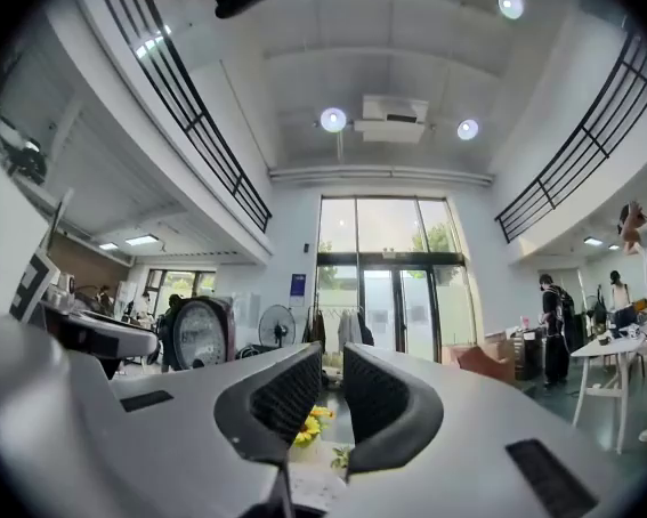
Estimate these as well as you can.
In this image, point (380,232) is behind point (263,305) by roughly 2.0 feet.
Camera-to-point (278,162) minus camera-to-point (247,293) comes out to 3.9 feet.
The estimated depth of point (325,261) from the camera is 12.4 feet.
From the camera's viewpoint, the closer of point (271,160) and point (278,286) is point (278,286).
